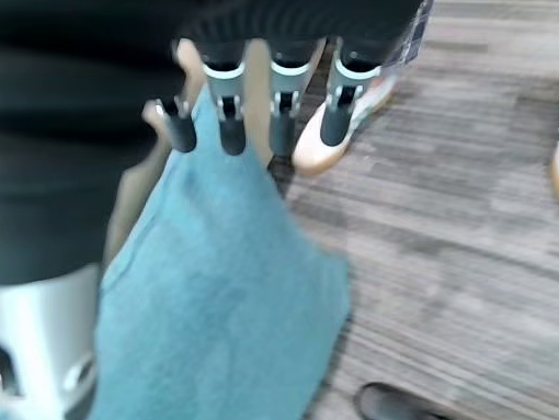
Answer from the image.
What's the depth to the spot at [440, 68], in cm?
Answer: 70.4
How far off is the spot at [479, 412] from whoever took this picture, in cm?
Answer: 48.6
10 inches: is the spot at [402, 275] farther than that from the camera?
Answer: yes
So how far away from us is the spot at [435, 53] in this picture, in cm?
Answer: 71.9
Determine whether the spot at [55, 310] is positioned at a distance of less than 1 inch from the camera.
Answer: no
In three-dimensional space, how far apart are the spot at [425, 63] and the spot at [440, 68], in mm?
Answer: 31
